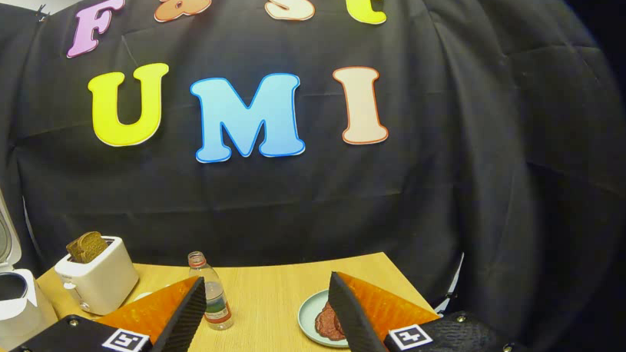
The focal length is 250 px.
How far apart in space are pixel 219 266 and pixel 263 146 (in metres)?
0.477

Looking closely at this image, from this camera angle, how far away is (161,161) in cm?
66.4

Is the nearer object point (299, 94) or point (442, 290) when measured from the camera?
point (299, 94)

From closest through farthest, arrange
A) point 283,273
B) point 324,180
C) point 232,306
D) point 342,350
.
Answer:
point 342,350
point 232,306
point 283,273
point 324,180

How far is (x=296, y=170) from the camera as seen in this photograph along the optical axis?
2.480 ft

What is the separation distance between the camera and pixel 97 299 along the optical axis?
0.321m

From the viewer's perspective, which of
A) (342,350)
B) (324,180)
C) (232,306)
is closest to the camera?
(342,350)

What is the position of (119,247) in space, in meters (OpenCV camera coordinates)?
(-0.464, 0.205, 0.445)

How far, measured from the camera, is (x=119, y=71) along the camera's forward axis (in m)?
0.584

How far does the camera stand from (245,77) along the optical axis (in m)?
0.702

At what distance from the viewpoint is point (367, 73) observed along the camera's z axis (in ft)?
2.561

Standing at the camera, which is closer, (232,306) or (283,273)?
(232,306)

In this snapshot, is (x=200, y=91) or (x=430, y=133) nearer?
(x=200, y=91)

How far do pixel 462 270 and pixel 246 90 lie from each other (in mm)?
1068

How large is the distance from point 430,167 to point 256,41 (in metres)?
0.782

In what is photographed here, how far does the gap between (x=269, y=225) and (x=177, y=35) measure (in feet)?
2.656

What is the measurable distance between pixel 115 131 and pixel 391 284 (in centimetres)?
97.1

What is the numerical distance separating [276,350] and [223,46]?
948mm

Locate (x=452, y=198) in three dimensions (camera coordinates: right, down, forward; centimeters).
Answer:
(54.5, 9.7, 84.8)

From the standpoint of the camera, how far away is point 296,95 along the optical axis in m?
0.740

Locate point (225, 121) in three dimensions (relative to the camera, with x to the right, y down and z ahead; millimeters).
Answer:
(-261, -191, 698)

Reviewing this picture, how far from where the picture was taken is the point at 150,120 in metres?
0.641

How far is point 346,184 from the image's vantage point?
31.05 inches
